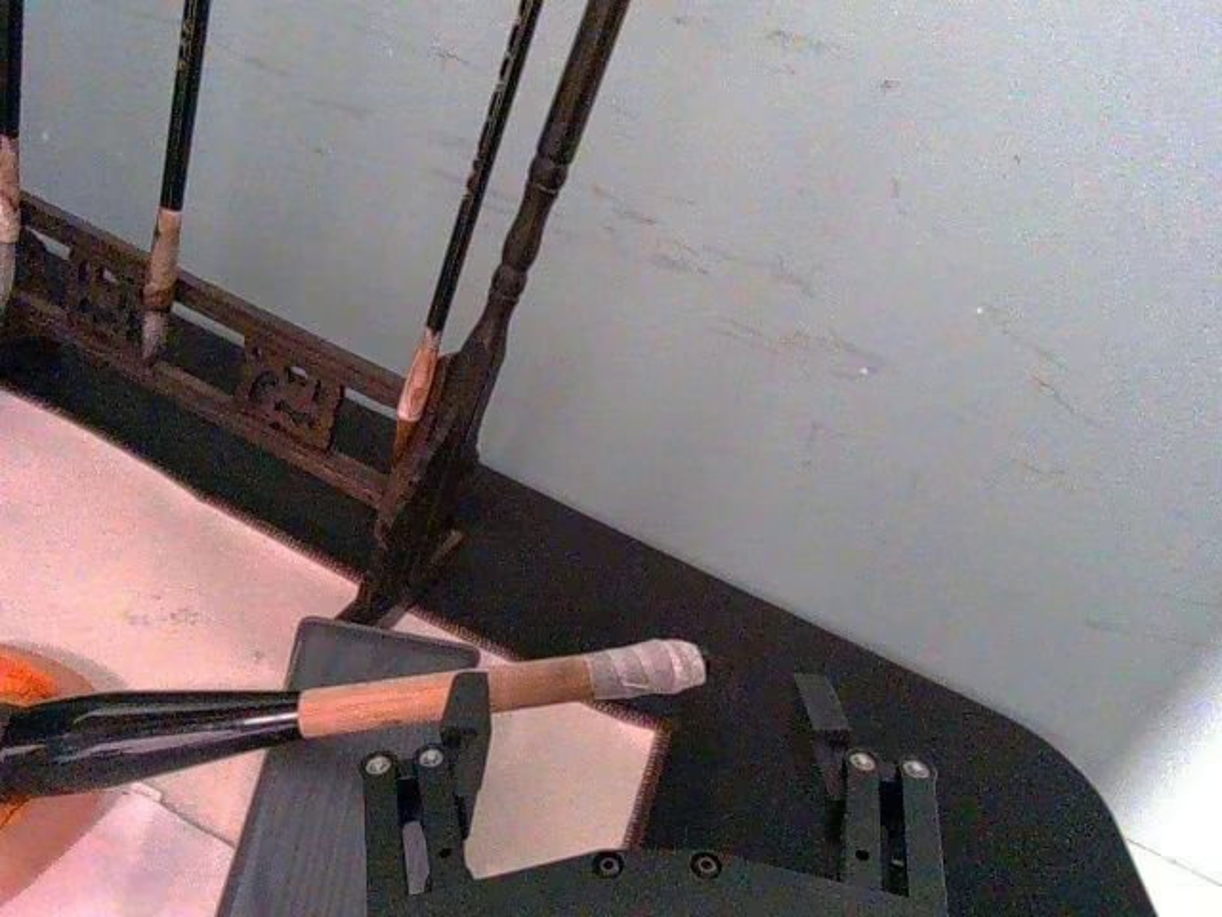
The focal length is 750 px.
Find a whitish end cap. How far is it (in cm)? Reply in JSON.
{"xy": [655, 667], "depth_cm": 21.5}
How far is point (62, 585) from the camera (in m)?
0.29
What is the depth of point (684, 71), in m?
0.38
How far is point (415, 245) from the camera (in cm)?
45.7
